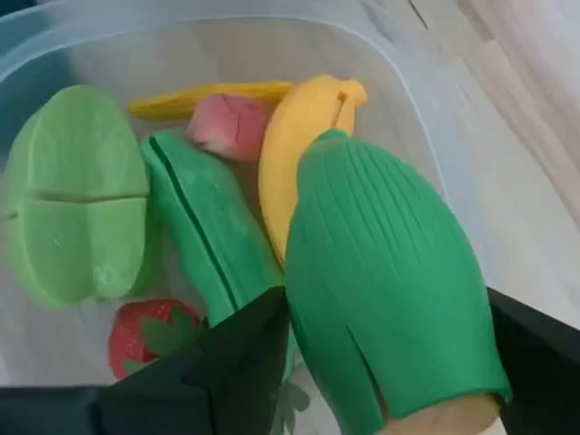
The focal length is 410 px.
Prompt: How far away is the yellow toy banana at (x=316, y=108) from the hand's fingertips? Roughly is fine.
Response: 82 mm

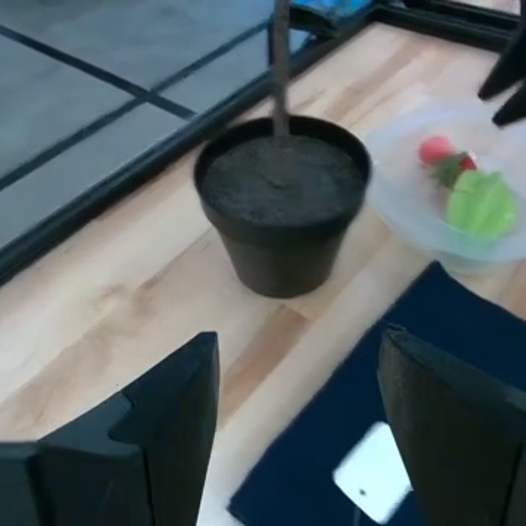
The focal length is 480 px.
Prompt: How far away is the white label at (x=371, y=479) from the hand's fingertips? Roughly is fine.
Response: 199 mm

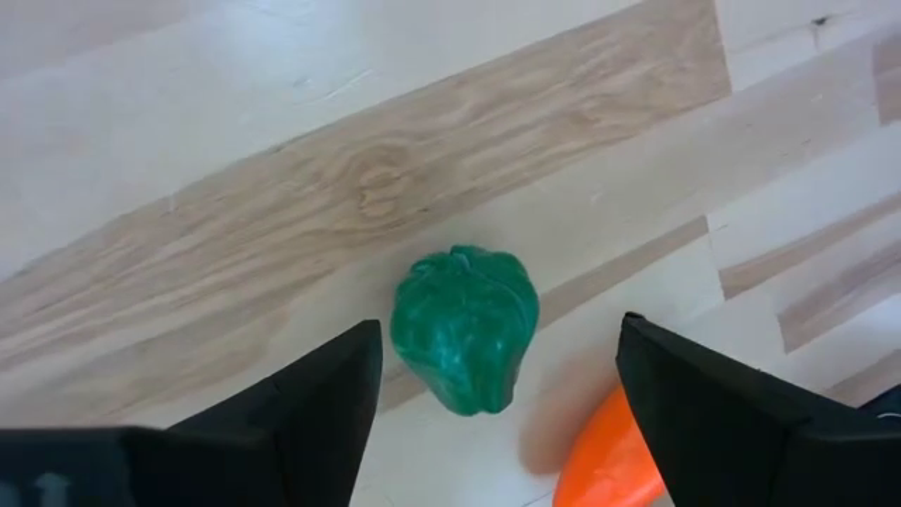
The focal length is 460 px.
Prompt: How far away is the green toy pepper at (x=465, y=318) from the hand's fingertips? Roughly is fine.
Response: 27 mm

